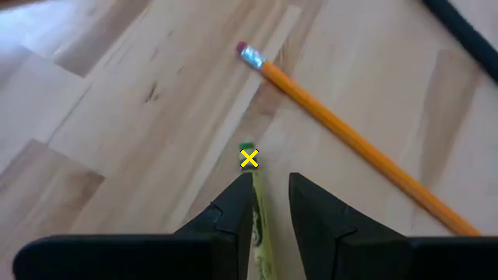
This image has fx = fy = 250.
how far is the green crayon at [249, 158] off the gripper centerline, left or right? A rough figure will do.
left 1 cm
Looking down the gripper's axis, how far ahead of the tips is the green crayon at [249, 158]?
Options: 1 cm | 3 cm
3 cm
